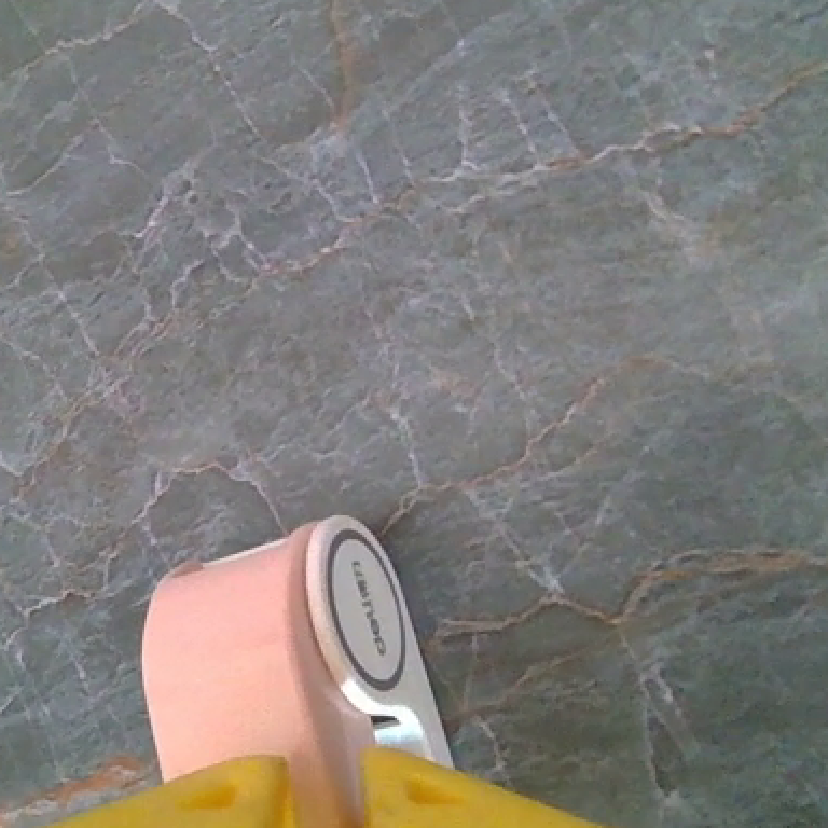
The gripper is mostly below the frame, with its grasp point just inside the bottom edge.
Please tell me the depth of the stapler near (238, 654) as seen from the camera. 10 centimetres
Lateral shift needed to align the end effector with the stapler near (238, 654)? Left by 1 centimetre
